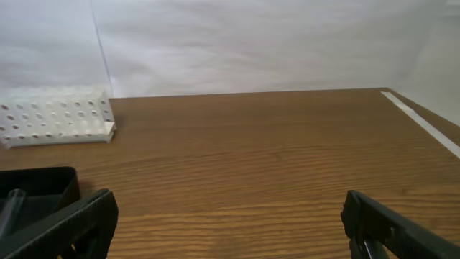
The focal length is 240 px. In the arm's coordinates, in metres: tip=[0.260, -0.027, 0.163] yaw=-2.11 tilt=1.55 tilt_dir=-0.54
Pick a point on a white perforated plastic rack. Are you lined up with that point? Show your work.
White perforated plastic rack: pixel (57, 119)
Spot straight below the gripper: below the image
Gap right in the image ≈ -0.310 m
Gap up in the image ≈ 0.292 m
Image right, in the arm's axes = (cos(yaw), sin(yaw)) = (cos(-2.11), sin(-2.11)) = (-0.513, -0.858)
Image up, in the arm's axes = (-sin(yaw), cos(yaw)) = (0.858, -0.513)
Move = gap right · image right + gap up · image up = -0.310 · (-0.513, -0.858) + 0.292 · (0.858, -0.513) = (0.410, 0.116) m
Goal = tip + move = (0.260, -0.027) + (0.410, 0.116) = (0.670, 0.089) m
Distance to move = √(0.410² + 0.116²) = 0.426 m
Lined up (within 0.02 m)? 0.426 ≥ 0.02, so no
